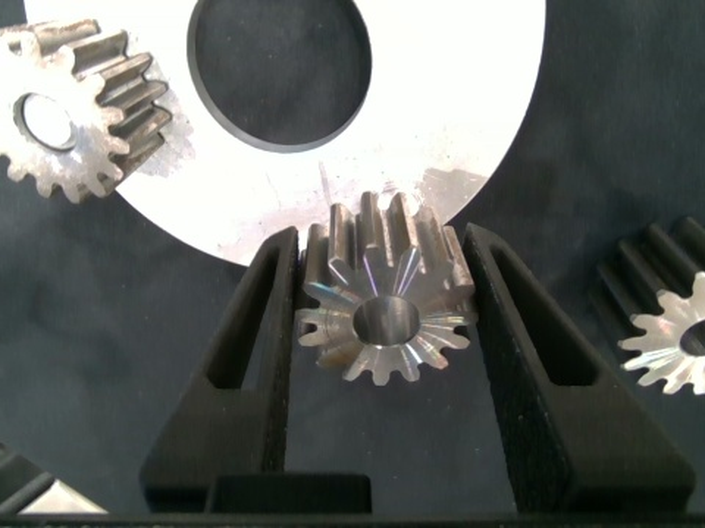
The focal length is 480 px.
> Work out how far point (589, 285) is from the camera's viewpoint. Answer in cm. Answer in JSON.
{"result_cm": 17.2}
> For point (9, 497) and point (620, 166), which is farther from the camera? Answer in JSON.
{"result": "point (9, 497)"}
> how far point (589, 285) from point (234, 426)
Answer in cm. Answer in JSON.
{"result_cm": 14.5}
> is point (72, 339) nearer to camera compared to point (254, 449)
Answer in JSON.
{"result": false}
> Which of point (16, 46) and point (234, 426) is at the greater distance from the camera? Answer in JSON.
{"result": "point (16, 46)"}
